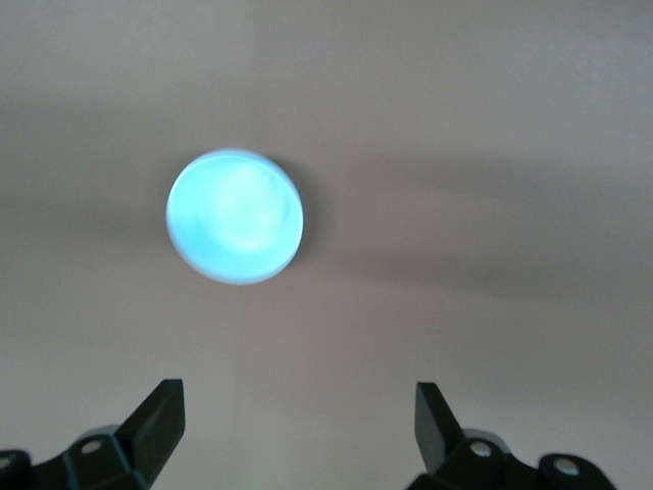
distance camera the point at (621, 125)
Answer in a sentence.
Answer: It's roughly 34.9 cm from the lens.
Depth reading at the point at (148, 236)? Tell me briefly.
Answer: Maybe 39.8 cm.
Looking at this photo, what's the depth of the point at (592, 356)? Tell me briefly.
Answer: About 44.4 cm from the camera.
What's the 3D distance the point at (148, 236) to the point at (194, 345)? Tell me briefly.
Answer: ~13.6 cm
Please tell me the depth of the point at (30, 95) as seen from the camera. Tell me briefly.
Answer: Estimated at 34.8 cm.
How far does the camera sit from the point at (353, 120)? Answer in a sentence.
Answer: It's 35.2 cm away.
